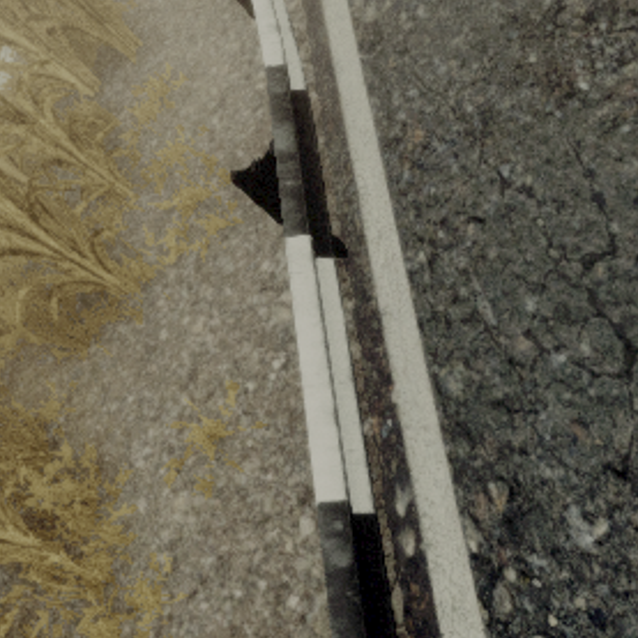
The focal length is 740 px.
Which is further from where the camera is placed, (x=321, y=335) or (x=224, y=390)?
(x=224, y=390)

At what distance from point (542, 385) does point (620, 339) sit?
0.32 meters

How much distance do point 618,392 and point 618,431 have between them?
14 cm

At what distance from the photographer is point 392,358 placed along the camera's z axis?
134 inches

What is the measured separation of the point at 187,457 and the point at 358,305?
1.22 m

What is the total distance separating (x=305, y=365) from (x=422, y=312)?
3.23 ft

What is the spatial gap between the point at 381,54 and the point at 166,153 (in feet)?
5.27

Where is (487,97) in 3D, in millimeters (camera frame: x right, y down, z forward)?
(783, -1082, 3638)

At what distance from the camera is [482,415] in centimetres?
309

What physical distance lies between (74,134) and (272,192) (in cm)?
204

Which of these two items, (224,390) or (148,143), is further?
(148,143)

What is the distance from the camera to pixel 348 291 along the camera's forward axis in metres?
3.78

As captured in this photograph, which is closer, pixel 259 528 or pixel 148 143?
pixel 259 528

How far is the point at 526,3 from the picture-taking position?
3.72m

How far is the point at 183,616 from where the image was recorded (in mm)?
3605

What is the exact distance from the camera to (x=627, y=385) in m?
2.85

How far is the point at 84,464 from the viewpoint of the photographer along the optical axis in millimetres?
4057

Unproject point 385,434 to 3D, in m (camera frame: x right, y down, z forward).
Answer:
(0.26, 0.49, 3.35)

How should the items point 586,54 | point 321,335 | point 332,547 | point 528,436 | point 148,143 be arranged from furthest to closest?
point 148,143
point 586,54
point 528,436
point 321,335
point 332,547

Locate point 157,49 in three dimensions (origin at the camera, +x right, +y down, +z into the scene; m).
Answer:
(-1.32, -2.18, 5.66)

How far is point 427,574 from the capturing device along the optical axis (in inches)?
118

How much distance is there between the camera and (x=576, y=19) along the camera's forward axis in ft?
11.6

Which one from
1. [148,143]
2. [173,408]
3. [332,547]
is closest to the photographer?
[332,547]
